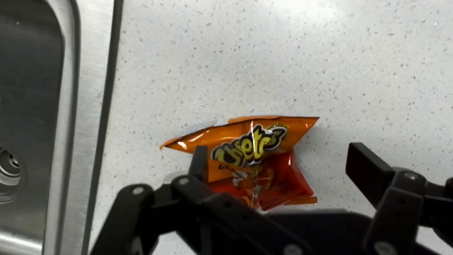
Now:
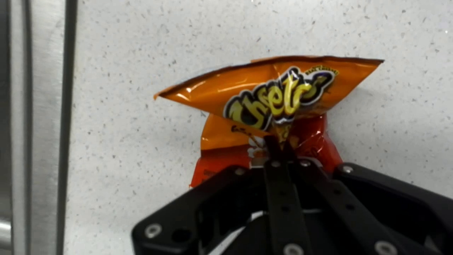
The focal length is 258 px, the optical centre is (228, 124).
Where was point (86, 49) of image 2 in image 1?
[118, 113]
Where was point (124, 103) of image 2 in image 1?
[145, 154]
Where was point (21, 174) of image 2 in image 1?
[57, 207]
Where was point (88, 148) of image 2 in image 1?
[113, 188]
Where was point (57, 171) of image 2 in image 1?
[87, 205]
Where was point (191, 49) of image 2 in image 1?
[200, 116]
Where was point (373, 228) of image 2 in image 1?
on the gripper
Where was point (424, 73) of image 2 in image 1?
[383, 140]
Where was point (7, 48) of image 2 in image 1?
[56, 109]
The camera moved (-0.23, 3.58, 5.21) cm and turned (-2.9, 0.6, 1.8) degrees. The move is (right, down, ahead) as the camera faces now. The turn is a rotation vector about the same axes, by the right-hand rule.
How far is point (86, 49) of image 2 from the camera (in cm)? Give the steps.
Match in image 1: (118, 113)
Lens distortion: small
Without the rotation = (118, 113) rotated by (2.9, -0.6, -1.8) degrees = (114, 103)
Disparity in y = 103 - 49 = 54 px
Pixels from centre = 103 - 124 = -21 px
Depth = (focal length * move down - pixels from centre * move ahead) / disparity = (258 * 3.58 - (-21) * 5.21) / 54 = (923.64 - (-109.41)) / 54 = 1033.05 / 54 = 19.1 cm
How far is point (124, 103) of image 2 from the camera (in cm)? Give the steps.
Match in image 1: (145, 154)
Lens distortion: small
Without the rotation = (145, 154) rotated by (2.9, -0.6, -1.8) degrees = (143, 144)
Disparity in y = 144 - 103 = 41 px
Pixels from centre = 144 - 124 = 20 px
Depth = (focal length * move down - pixels from centre * move ahead) / disparity = (258 * 3.58 - 20 * 5.21) / 41 = (923.64 - 104.2) / 41 = 819.44 / 41 = 20.0 cm
